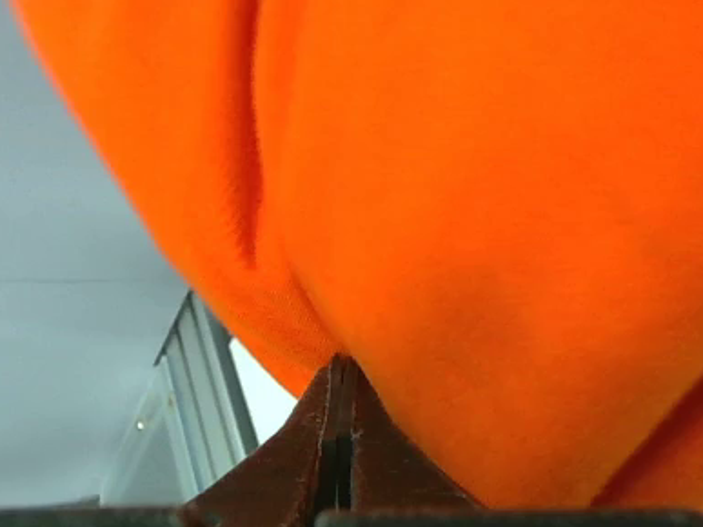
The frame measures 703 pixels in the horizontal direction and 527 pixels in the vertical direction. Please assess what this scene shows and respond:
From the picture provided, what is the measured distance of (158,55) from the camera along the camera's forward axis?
0.176 meters

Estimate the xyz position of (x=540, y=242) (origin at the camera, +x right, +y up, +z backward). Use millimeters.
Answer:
(32, 3, -118)

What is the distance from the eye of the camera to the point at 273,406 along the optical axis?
0.378 metres

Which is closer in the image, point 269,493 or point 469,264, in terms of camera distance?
point 269,493

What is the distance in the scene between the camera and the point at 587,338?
110 millimetres

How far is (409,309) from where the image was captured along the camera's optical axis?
131 mm

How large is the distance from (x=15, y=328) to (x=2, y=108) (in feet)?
0.553

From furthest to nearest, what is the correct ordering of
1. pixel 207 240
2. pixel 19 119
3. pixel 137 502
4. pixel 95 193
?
pixel 137 502, pixel 95 193, pixel 19 119, pixel 207 240

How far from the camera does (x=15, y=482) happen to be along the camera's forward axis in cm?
59.0

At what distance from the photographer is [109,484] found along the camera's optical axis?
611mm

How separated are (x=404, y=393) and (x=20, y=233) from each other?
336 millimetres

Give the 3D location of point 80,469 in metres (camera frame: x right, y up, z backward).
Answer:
(-0.231, -0.177, -0.611)

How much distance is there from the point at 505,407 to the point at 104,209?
13.33 inches

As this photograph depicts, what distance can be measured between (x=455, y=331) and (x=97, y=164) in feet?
1.001

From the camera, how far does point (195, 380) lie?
18.74 inches

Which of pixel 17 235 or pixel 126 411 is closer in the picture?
pixel 17 235

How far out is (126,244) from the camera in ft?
1.422

